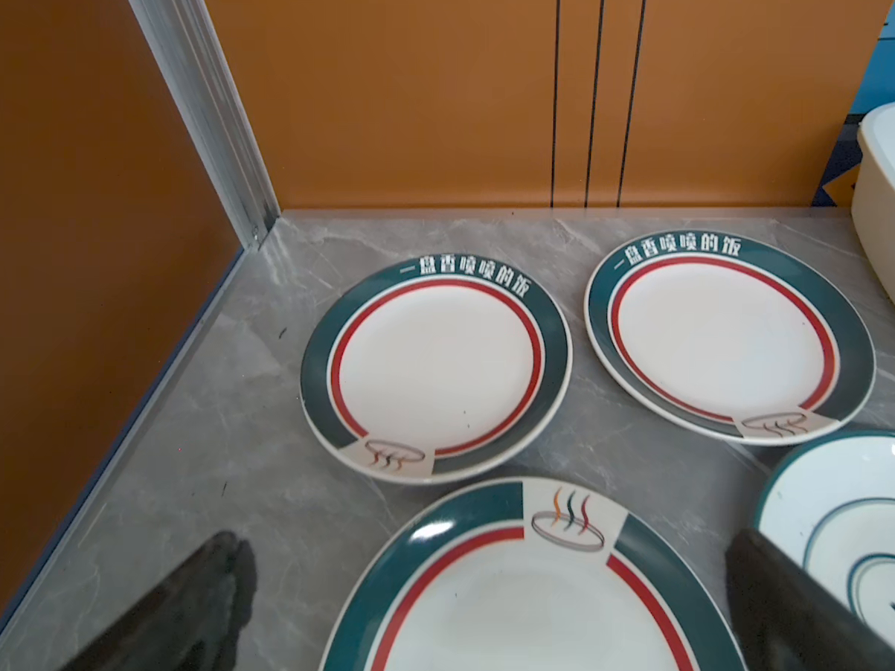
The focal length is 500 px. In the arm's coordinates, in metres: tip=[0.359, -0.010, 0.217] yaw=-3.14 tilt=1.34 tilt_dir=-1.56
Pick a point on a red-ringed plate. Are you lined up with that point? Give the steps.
Red-ringed plate: at (524, 627)
Spot straight below the gripper: below the image
Error right in the image ≈ 0.013 m
Error up in the image ≈ 0.053 m
Image right, in the arm's axes = (cos(yaw), sin(yaw)) = (cos(-3.14), sin(-3.14)) = (-1.000, -0.002)
Image up, in the arm's axes = (-sin(yaw), cos(yaw)) = (0.002, -1.000)
Move = error right * image right + error up * image up = 0.013 * (-1.000, -0.002) + 0.053 * (0.002, -1.000) = (-0.013, -0.053) m
Target = tip + move = (0.359, -0.010) + (-0.013, -0.053) = (0.346, -0.063) m
Distance to move = sqrt((-0.013)^2 + (-0.053)^2) = 0.055 m
Lined up (within 0.02 m)? 0.055 >= 0.02, so no
